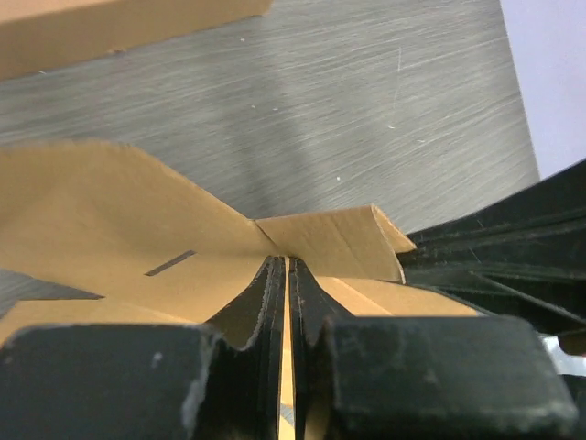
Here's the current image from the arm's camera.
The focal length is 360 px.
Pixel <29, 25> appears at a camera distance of 188 millimetres.
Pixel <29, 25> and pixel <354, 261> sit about 208 millimetres from each other.
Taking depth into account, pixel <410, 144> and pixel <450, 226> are 297 millimetres apart.
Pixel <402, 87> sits 405 millimetres from the camera.
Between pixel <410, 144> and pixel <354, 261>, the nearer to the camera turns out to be pixel <354, 261>.
